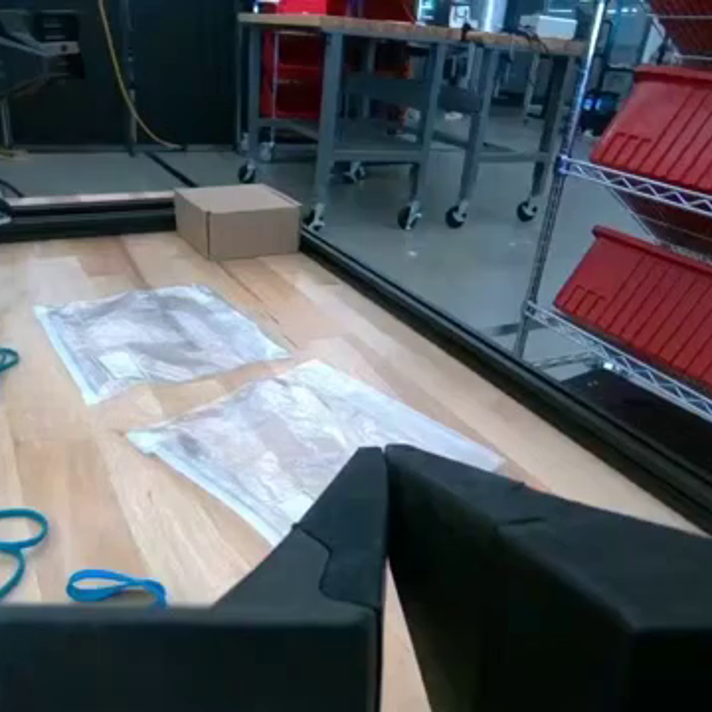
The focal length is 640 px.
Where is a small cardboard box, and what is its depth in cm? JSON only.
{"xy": [236, 218], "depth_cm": 65.2}
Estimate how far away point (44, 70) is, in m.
0.463
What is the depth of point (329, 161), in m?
3.226
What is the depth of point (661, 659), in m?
0.035
